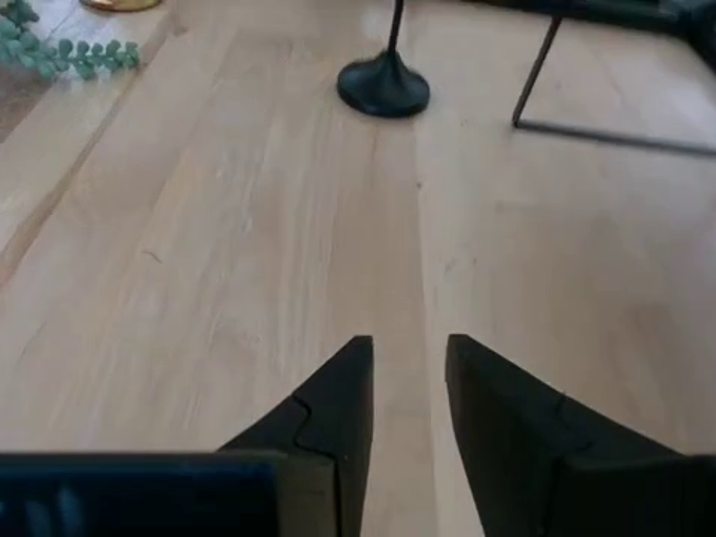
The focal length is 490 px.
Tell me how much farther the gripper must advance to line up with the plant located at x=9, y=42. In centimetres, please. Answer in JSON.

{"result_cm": 21.9}

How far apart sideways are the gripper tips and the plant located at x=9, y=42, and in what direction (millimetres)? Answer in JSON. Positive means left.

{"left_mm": 221}

